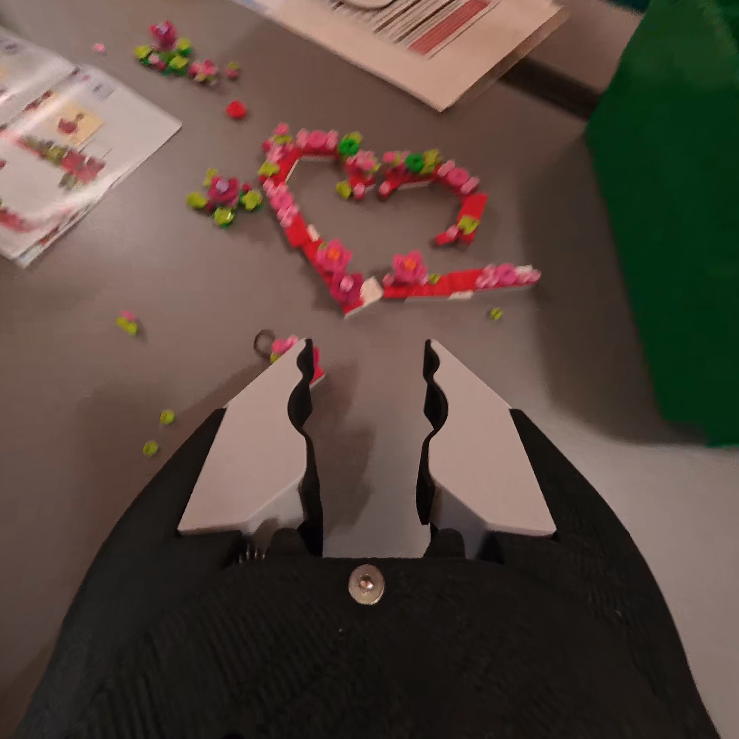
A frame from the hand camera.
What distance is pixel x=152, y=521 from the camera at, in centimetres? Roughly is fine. 6cm or so.
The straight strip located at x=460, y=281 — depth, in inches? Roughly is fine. Looks like 9in.
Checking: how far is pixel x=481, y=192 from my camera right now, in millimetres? I'd estimate 258mm.
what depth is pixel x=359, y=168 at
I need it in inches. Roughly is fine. 10in or so.
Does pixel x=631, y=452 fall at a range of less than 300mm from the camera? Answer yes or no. yes
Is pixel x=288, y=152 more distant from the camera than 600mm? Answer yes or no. no
